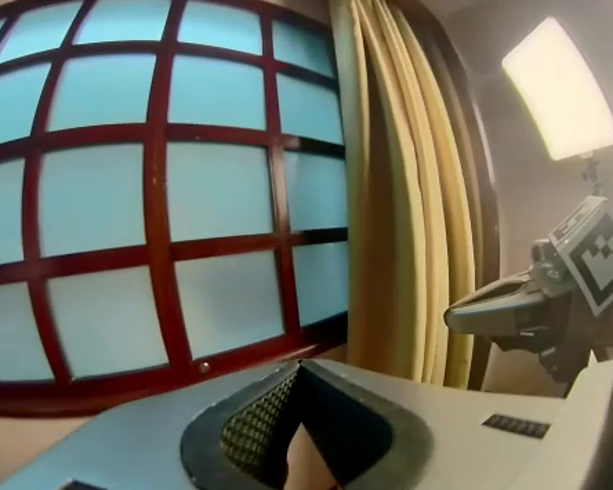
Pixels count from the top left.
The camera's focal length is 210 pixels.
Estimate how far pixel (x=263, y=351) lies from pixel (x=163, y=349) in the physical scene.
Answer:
229 millimetres
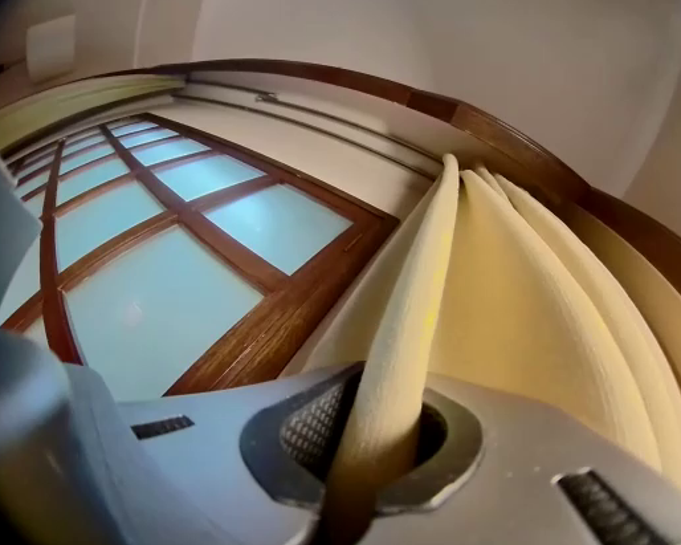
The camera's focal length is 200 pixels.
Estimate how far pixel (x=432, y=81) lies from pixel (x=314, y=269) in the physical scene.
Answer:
591 millimetres
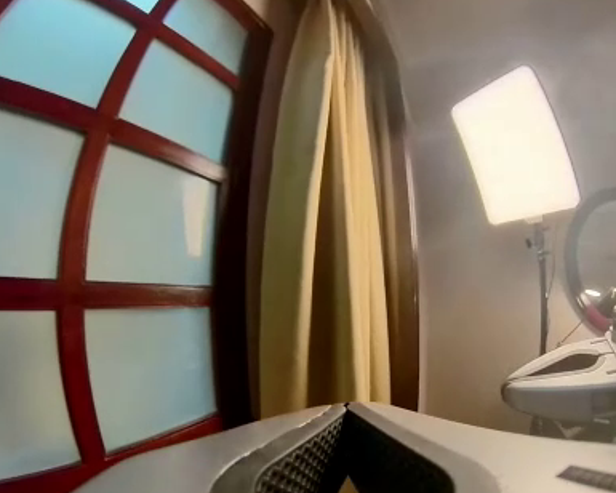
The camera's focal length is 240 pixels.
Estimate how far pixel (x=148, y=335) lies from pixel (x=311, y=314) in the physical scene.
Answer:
295 millimetres
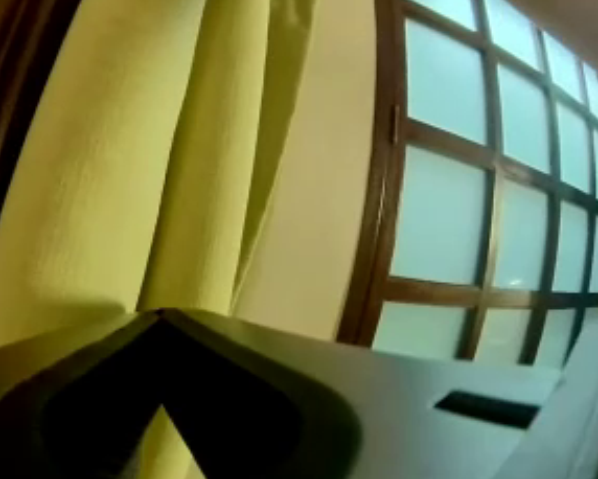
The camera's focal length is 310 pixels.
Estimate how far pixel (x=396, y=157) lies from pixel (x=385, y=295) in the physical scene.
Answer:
213 millimetres
